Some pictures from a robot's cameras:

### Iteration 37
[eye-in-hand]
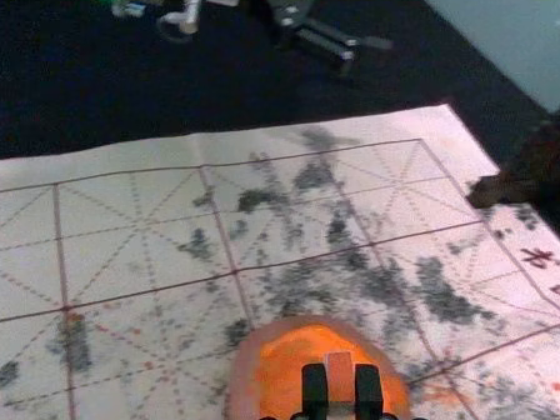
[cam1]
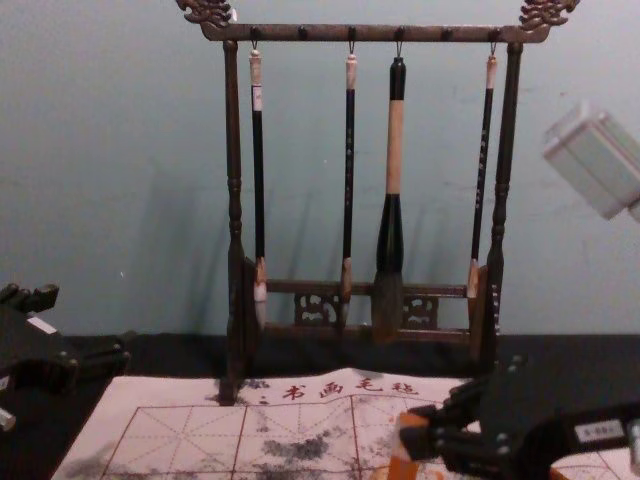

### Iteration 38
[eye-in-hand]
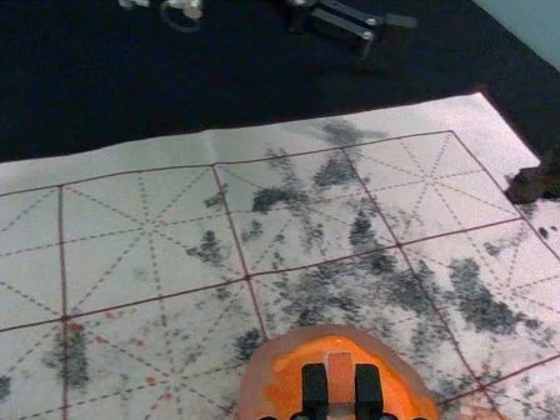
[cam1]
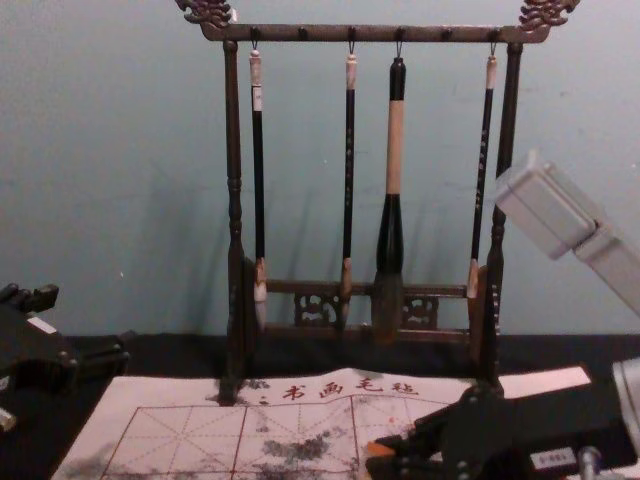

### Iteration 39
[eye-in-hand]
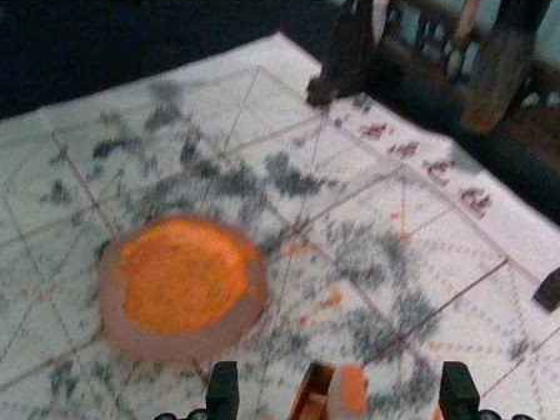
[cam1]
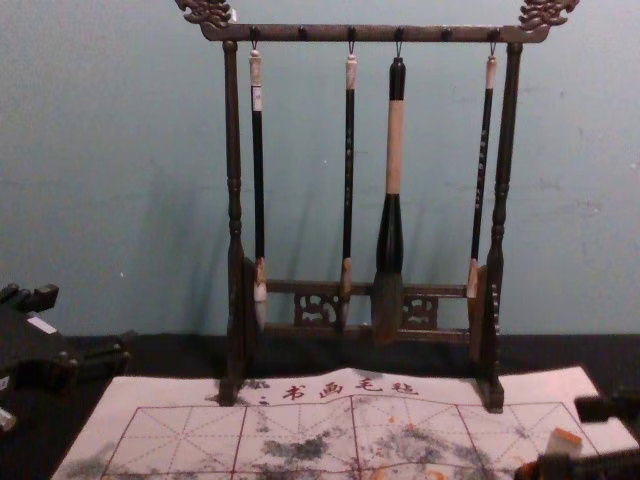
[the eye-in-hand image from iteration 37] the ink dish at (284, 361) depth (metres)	0.260
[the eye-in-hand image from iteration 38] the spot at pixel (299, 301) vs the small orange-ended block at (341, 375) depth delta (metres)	0.124
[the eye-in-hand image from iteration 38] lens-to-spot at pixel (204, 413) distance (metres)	0.232
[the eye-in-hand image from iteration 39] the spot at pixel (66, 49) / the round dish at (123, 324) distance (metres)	0.351
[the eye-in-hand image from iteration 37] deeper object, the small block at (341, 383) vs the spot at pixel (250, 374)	spot at pixel (250, 374)
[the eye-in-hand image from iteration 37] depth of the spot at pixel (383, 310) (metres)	0.305
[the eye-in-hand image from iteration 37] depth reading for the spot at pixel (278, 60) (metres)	0.491
